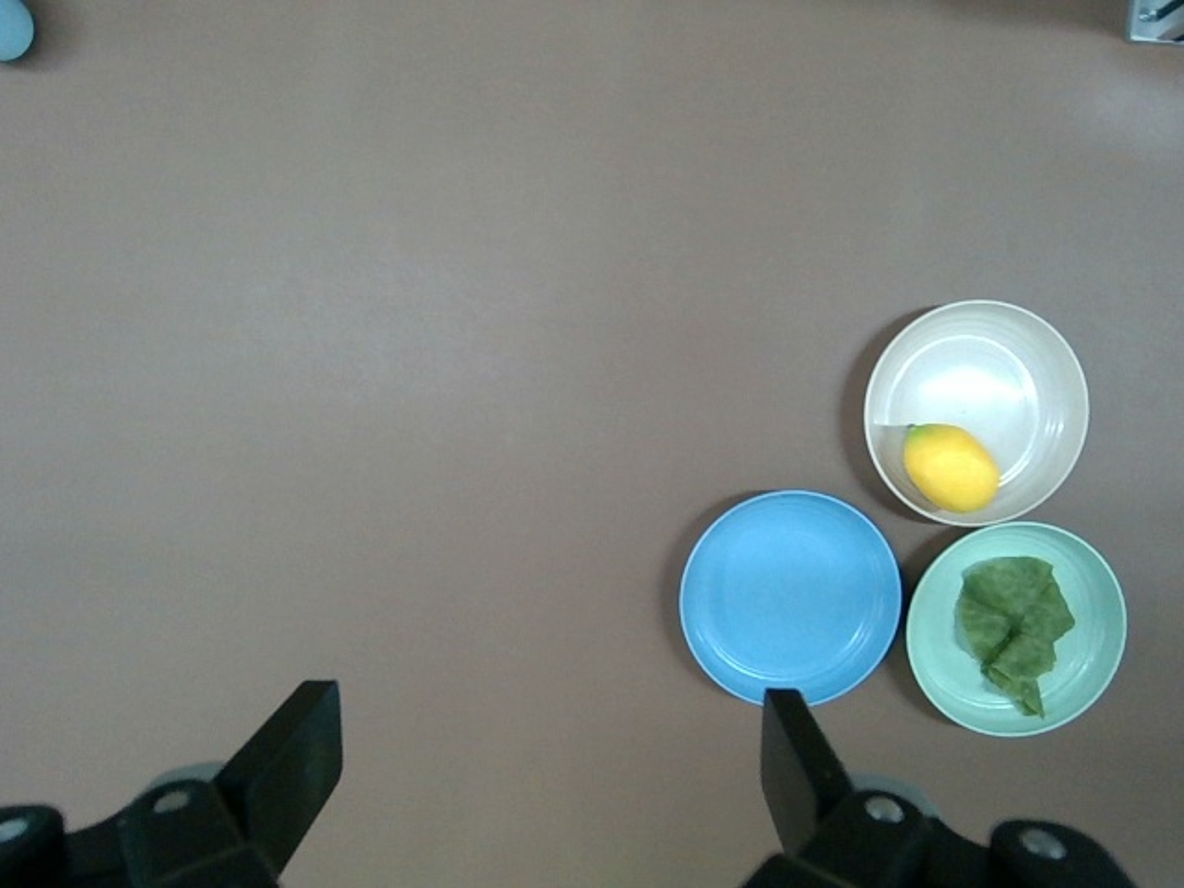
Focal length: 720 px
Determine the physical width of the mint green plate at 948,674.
About 19.6 centimeters.
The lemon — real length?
Approximately 8.9 centimeters.
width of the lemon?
My estimate is 6.2 centimeters.
